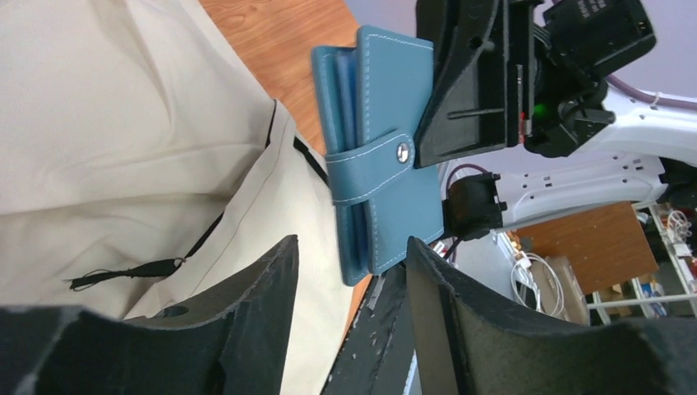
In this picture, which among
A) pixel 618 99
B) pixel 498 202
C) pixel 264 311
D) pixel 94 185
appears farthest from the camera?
pixel 498 202

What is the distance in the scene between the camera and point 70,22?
203mm

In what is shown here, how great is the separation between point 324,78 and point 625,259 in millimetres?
2759

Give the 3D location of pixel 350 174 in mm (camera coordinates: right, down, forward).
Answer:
(-2, -11, 140)

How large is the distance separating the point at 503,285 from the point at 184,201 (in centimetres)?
78.7

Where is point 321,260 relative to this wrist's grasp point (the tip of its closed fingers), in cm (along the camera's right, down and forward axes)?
(-3.3, 4.3, 21.6)

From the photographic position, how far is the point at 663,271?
156.76 inches

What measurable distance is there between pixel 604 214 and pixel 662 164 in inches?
88.62

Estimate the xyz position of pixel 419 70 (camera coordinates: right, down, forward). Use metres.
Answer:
(0.032, -0.064, 0.174)

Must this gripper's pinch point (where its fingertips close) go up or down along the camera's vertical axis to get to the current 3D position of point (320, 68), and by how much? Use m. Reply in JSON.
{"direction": "up", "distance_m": 0.068}

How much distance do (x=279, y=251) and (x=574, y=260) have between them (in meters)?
2.755

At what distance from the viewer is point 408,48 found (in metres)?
0.164

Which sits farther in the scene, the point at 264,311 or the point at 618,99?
the point at 618,99

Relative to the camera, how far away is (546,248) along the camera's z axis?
248.8 centimetres

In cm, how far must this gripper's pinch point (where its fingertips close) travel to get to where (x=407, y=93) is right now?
7.5

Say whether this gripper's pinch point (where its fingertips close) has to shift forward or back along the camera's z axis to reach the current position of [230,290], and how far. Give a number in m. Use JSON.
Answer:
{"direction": "back", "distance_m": 0.063}

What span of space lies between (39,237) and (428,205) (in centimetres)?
18.6

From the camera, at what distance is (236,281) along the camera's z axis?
0.094 metres

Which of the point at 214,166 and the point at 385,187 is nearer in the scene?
the point at 385,187

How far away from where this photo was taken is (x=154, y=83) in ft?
0.718

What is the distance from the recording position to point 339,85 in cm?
14.3

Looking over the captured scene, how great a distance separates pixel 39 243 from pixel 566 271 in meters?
2.567

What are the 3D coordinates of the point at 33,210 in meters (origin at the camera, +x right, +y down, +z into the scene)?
(-0.148, 0.004, 0.161)

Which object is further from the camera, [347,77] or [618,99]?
[618,99]

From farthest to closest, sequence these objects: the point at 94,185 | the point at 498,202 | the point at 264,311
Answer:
the point at 498,202 → the point at 94,185 → the point at 264,311

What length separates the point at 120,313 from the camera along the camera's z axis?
182 mm

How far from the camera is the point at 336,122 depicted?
0.469 feet
